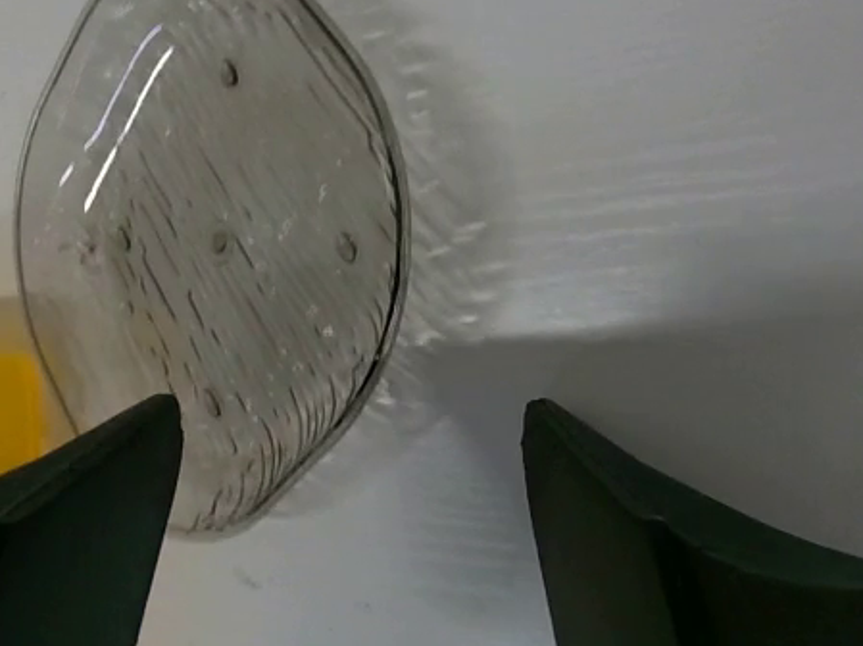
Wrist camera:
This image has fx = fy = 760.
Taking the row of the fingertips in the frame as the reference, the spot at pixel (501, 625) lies below it.
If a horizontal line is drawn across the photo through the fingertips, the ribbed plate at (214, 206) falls above it.
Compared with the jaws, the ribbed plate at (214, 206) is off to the left.
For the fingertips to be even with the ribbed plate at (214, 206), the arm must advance 7.4 centimeters.
